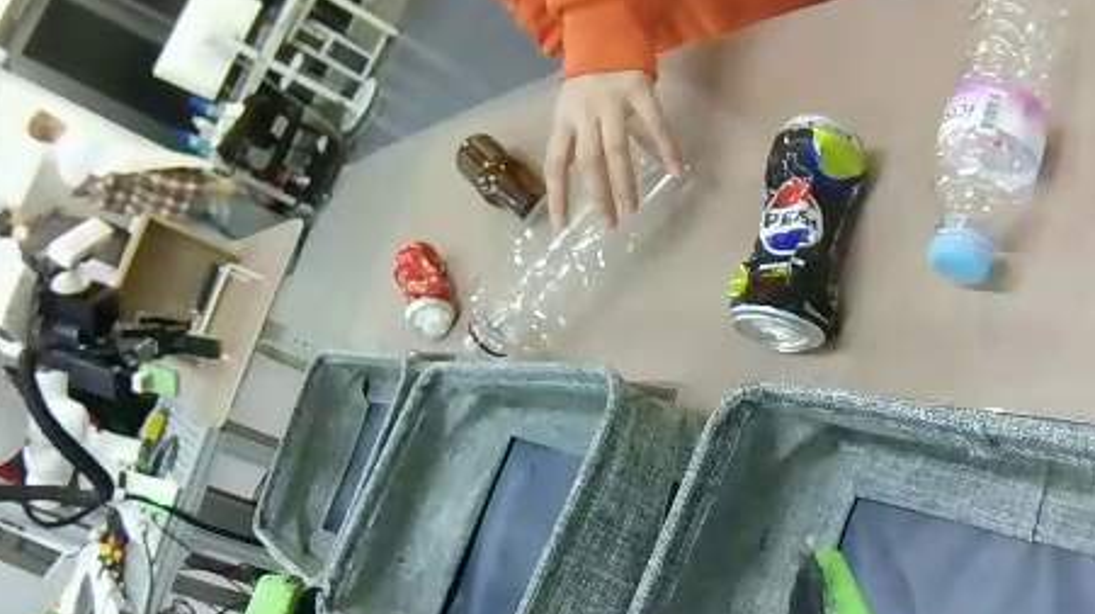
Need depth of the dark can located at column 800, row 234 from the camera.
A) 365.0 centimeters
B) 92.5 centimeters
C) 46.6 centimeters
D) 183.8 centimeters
C) 46.6 centimeters
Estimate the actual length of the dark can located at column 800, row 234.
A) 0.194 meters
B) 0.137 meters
B) 0.137 meters
